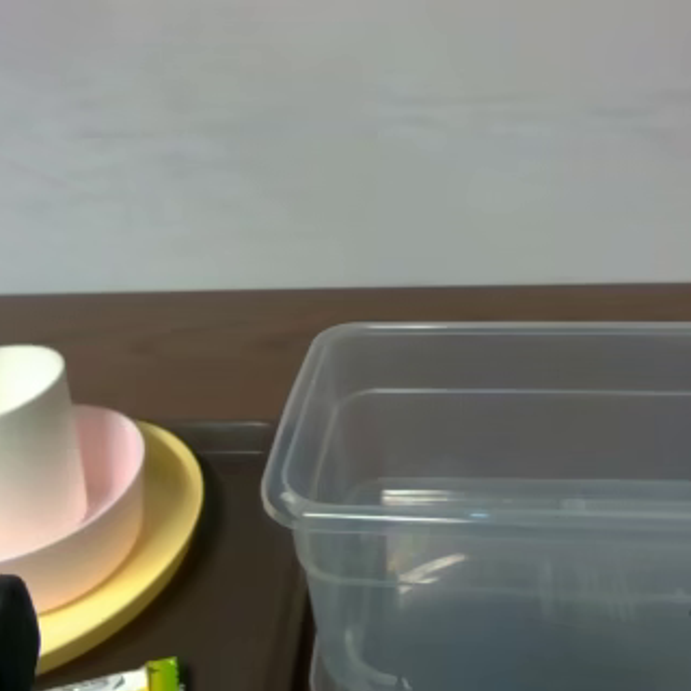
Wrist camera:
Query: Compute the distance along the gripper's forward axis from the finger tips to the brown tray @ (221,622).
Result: 16.2 cm
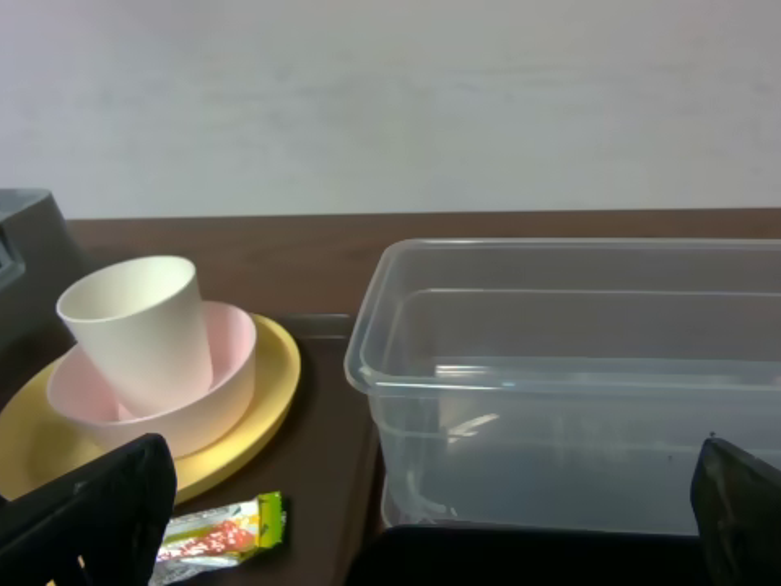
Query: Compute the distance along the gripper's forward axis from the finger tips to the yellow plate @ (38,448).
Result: 17.3 cm
